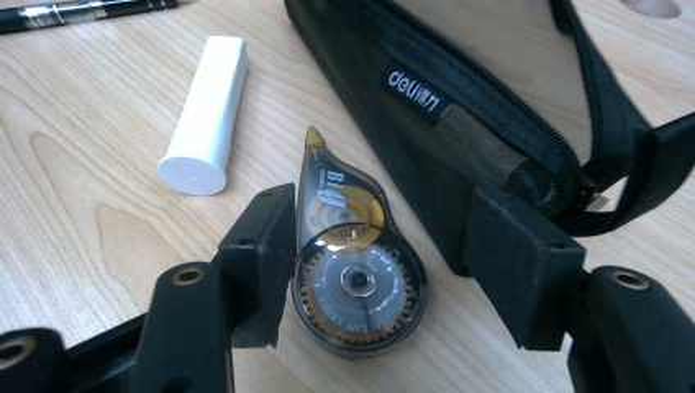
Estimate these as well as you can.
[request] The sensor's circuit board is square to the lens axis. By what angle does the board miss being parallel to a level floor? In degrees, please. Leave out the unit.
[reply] 33
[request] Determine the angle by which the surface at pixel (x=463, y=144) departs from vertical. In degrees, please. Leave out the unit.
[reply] 12
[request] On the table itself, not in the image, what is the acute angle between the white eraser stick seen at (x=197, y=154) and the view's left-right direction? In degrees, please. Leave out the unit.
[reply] 89
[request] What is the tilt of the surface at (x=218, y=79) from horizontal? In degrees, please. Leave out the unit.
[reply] 5
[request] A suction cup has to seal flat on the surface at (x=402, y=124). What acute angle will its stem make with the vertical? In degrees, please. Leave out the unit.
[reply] 85
